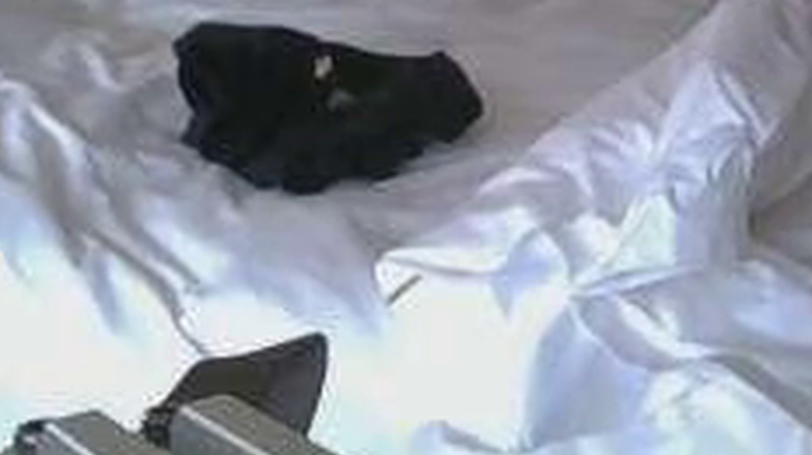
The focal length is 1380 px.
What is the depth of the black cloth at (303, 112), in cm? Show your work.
Physical size ≈ 24.4 cm
Edge pixels: (182, 93), (455, 138)
Apparent size = √((455 - 182)² + (138 - 93)²) = 277 px
Distance = focal length × physical size / apparent size = 1380 × 24.4 / 277 = 121.6 cm
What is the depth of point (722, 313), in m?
0.86
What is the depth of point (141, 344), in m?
0.92
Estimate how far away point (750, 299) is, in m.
0.88
